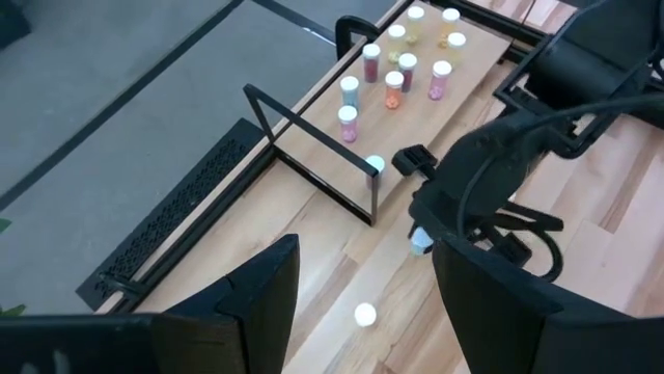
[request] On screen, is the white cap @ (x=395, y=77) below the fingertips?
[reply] No.
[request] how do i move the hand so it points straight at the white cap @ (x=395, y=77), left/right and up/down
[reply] Right 7.7 centimeters, up 4.4 centimeters.
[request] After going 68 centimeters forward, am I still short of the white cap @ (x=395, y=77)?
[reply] No.
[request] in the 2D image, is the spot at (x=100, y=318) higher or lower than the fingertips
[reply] Lower.
